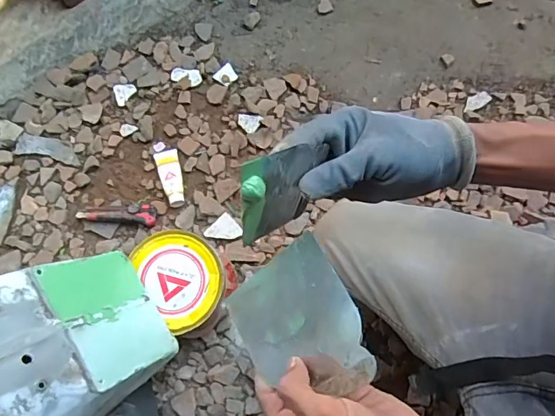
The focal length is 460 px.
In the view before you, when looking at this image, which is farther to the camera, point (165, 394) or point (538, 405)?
point (165, 394)

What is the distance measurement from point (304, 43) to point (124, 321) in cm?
64.6

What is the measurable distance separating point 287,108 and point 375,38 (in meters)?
0.233

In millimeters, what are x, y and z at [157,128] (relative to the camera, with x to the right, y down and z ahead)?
(-235, -157, 897)

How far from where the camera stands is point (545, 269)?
522mm

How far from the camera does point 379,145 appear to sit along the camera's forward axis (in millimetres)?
356

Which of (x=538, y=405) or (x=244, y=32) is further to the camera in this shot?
(x=244, y=32)

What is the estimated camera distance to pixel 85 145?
0.891m

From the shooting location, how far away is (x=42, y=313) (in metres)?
0.487

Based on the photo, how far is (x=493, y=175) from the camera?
395mm

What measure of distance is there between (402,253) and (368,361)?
0.294 metres

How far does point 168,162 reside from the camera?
2.856ft

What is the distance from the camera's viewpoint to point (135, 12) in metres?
0.935

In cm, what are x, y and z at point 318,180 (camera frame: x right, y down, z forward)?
(3.3, -2.2, 36.8)

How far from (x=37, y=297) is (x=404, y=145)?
41.0 centimetres

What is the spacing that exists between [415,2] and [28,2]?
2.572 feet

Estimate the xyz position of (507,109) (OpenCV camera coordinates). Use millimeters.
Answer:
(437, -188, 868)

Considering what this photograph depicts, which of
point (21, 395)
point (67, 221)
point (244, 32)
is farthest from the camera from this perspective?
point (244, 32)

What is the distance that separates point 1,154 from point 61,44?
0.246 m

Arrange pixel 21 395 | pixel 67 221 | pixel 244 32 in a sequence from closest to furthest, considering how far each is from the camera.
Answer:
1. pixel 21 395
2. pixel 67 221
3. pixel 244 32

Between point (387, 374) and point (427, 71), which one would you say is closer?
point (387, 374)

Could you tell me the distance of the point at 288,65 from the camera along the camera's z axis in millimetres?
919

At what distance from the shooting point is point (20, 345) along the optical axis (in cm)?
44.9
